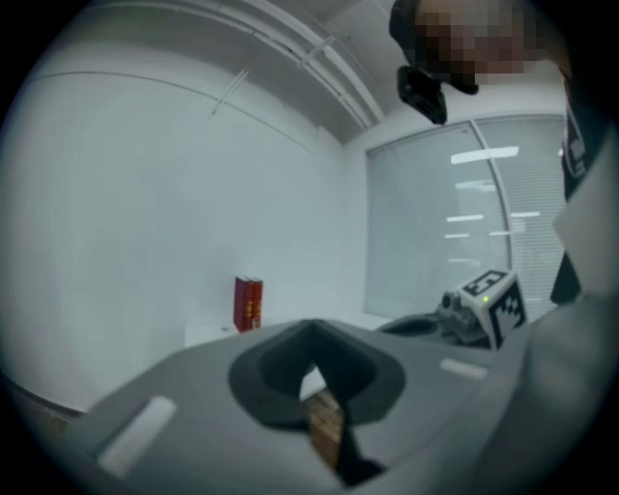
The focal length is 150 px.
Prompt: What's the distance to the surface at (209, 131) from the camera position? Report lengths in centimeters.
Response: 61.6 centimetres

Prompt: Depth check: which is nearer the camera, the surface at (237, 328) or the surface at (303, 279)?
Response: the surface at (237, 328)

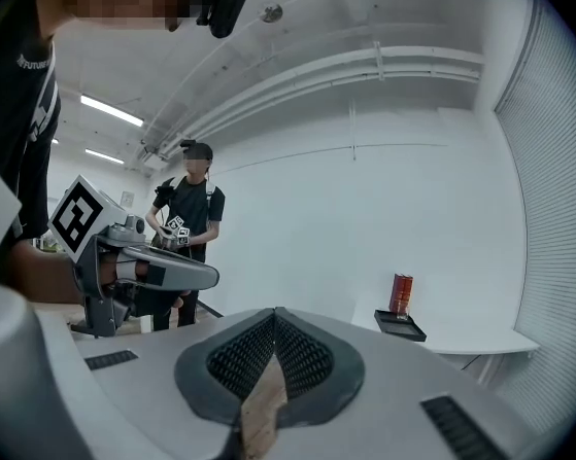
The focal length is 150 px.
Prompt: What's the distance to the surface at (149, 133) from the camera position? Report lengths in centimeters.
Response: 244.2 centimetres

Prompt: Depth check: which is nearer the camera, the surface at (293, 138) or the surface at (188, 195)?
Response: the surface at (188, 195)

